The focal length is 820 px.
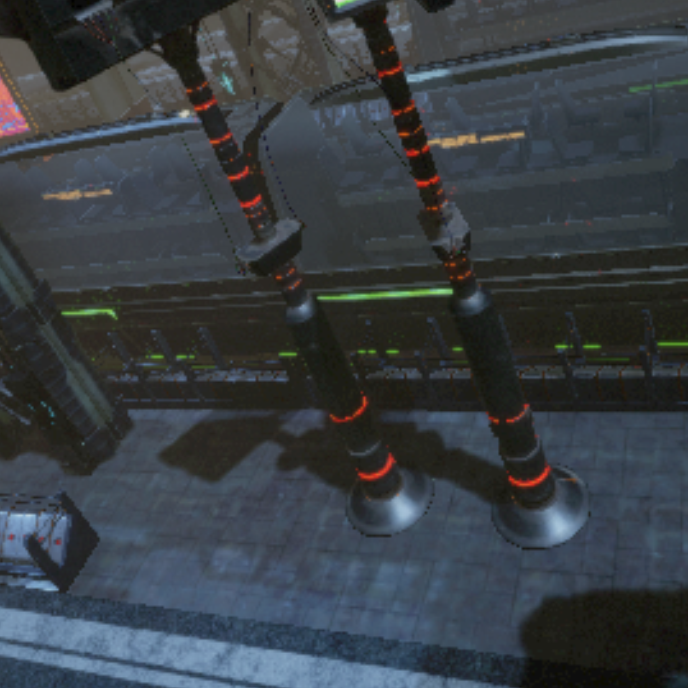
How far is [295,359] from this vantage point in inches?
587

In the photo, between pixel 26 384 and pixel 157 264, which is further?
pixel 157 264

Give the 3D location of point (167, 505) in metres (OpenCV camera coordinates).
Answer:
(-3.04, 2.64, 15.25)

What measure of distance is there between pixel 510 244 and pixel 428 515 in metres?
5.15

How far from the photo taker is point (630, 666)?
10.3 meters

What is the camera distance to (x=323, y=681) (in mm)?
11708

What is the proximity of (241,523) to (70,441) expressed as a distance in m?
4.08

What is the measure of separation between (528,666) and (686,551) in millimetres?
2507

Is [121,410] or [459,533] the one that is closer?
[459,533]

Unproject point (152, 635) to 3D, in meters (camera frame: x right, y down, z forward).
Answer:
(-2.79, 4.12, 13.29)

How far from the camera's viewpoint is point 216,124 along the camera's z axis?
9.41 m

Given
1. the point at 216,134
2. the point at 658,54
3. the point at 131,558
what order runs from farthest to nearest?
1. the point at 658,54
2. the point at 131,558
3. the point at 216,134

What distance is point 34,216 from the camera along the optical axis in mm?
18375

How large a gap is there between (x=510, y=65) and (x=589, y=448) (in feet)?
19.8

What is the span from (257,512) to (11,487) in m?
5.88

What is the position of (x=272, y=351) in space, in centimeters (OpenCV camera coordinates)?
(-148, 2, 1769)

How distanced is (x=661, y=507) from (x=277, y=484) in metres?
6.22

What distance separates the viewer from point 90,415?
53.5ft

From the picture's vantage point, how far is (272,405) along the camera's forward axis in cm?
1609

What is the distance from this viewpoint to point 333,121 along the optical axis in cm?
2476

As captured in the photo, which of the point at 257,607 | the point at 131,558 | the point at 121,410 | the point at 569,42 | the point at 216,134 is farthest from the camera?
the point at 121,410

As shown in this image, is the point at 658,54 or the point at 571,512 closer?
the point at 571,512

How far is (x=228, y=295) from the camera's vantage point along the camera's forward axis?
16.6m
